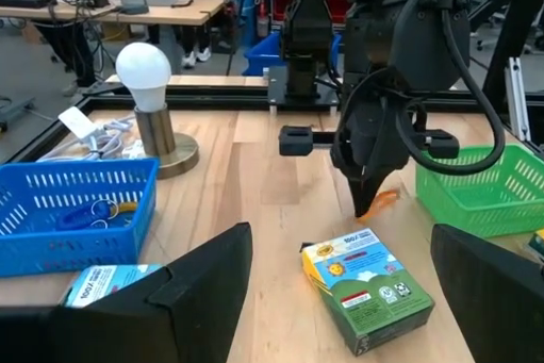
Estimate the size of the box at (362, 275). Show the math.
True size ≈ 9.5 cm
Opposite edges: (340, 237), (397, 335)
Size in pixels = sqrt((397 - 340)^2 + (335 - 237)^2) = 113 px
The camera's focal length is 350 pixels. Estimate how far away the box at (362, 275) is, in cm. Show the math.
Depth = focal length * true size / size in pixels = 350 * 9.5 / 113 = 29.4 cm
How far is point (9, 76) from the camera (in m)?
2.895
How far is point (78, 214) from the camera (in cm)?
35.7
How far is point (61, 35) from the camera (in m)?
2.231
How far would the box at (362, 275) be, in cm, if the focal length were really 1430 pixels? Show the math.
Depth = focal length * true size / size in pixels = 1430 * 9.5 / 113 = 120.2 cm
